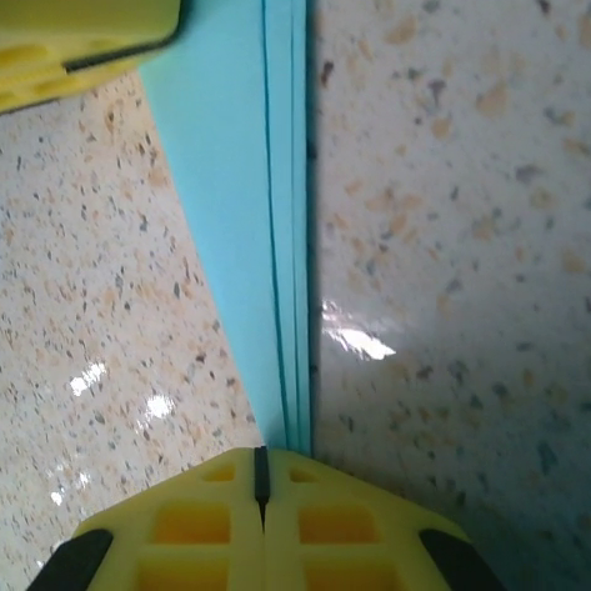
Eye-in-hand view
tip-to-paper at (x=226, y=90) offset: Left 0.7 centimeters, up 6.7 centimeters, forward 2.4 centimeters.
